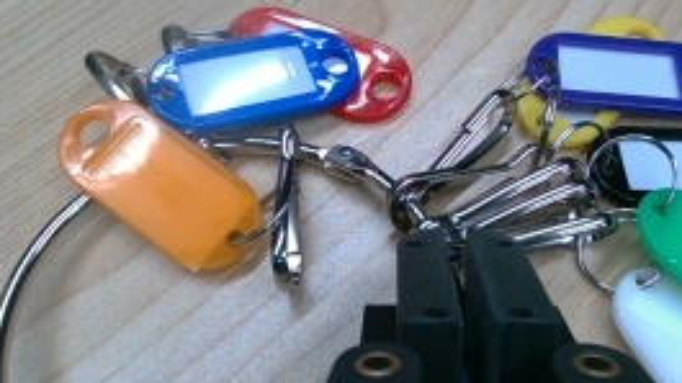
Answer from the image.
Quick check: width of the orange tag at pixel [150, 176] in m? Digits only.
0.021
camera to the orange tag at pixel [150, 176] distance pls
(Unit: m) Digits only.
0.115
